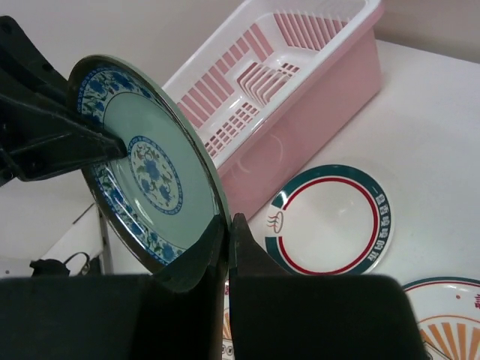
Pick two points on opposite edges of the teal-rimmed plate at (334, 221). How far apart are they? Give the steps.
Actual span ≈ 17.6 cm
Edges: (267, 219), (392, 219)
Span in pixels = 392 − 267 = 125 px
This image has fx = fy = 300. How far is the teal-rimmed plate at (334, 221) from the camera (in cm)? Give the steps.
Depth = focal length × actual span ÷ span in pixels = 300 × 17.6 ÷ 125 = 42.2 cm
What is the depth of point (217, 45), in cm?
58.0
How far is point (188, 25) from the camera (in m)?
0.694
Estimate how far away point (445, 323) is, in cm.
28.0
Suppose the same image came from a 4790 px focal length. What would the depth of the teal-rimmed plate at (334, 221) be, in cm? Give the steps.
Depth = focal length × actual span ÷ span in pixels = 4790 × 17.6 ÷ 125 = 674.4 cm
